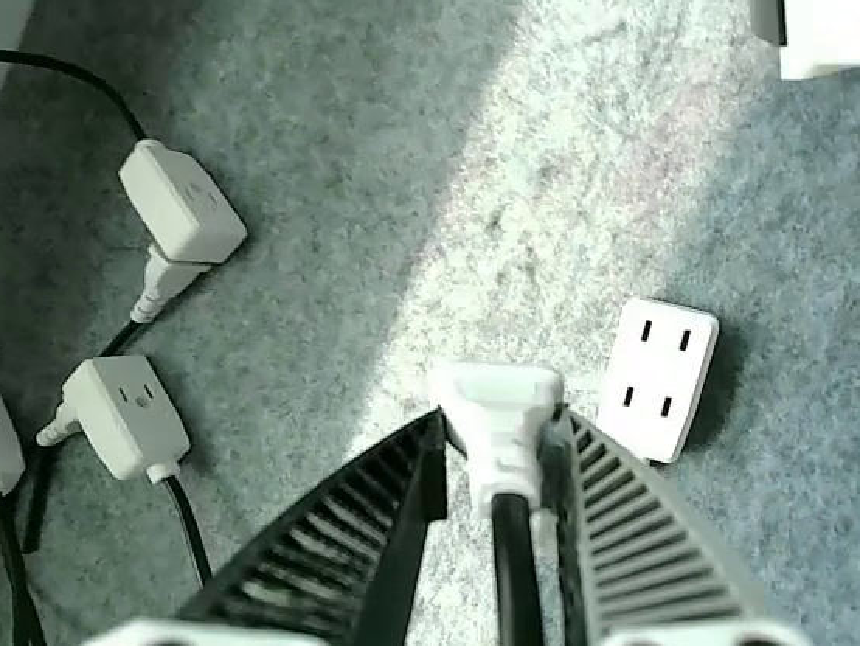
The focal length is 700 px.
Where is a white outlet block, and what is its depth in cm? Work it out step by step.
Position in the image: (660, 378)
Opposite edges: (607, 365), (701, 393)
Size in pixels = √((701 − 607)² + (393 − 365)²) = 98 px
Physical size ≈ 3.0 cm
Distance = focal length × physical size / size in pixels = 700 × 3.0 / 98 = 21.4 cm
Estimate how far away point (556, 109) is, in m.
0.25
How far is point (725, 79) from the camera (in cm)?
23.6
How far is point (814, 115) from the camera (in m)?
0.23
